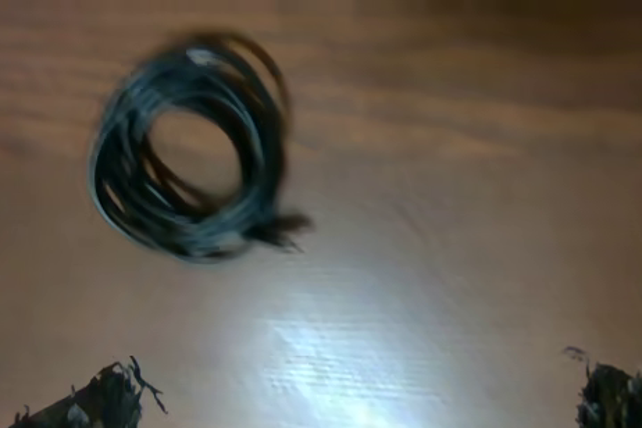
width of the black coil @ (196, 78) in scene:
11.0 cm
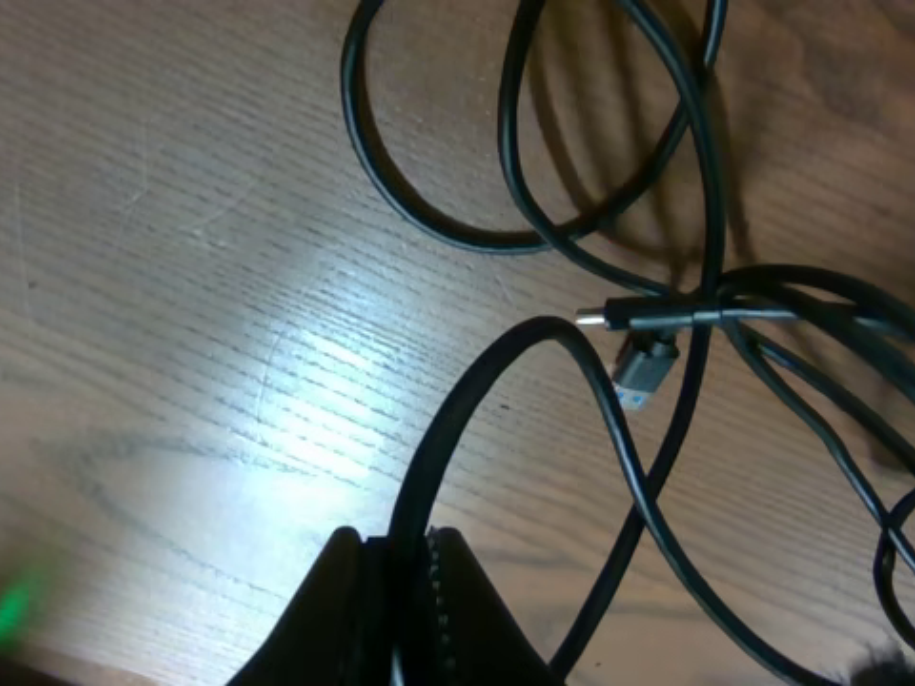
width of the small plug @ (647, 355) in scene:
1.6 cm
